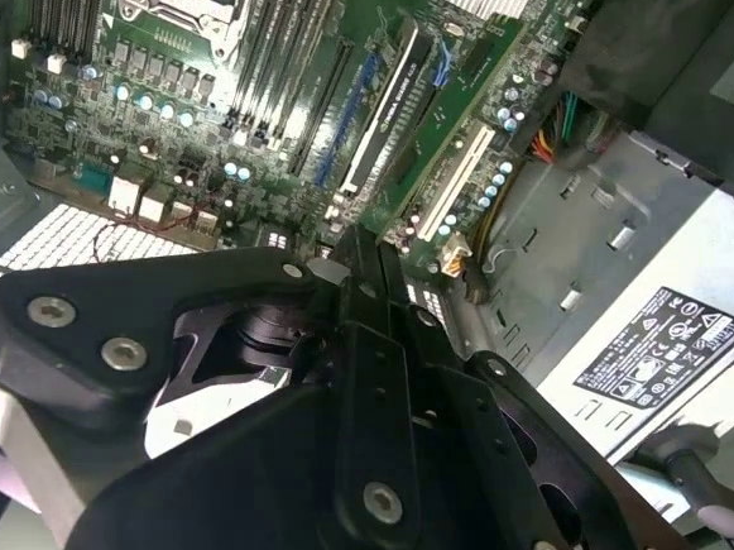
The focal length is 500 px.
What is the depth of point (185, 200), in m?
0.347
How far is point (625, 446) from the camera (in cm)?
27.0
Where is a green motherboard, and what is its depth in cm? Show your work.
Pixel: (291, 110)
Edges: (8, 130), (516, 130)
Span in pixels = 516 - 8 = 508 px
Physical span ≈ 33.3 cm
Distance = focal length · physical span / span in pixels = 500 · 33.3 / 508 = 32.8 cm
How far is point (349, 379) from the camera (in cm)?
8.6
